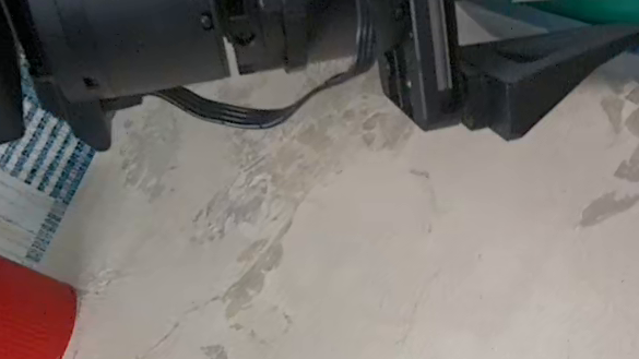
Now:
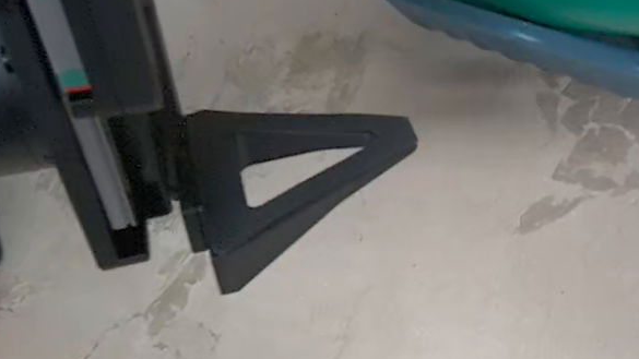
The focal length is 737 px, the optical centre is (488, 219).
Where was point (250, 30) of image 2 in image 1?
hidden
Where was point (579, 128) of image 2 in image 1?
out of view
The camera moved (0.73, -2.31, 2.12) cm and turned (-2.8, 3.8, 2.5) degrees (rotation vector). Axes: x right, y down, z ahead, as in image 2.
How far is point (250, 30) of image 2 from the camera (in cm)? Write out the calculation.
Same point in image 1: hidden, so can't triangulate
Depth by eye: about 54.5 cm
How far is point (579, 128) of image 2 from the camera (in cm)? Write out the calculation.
Same point in image 1: out of view, so can't triangulate
Depth by eye: about 36.2 cm
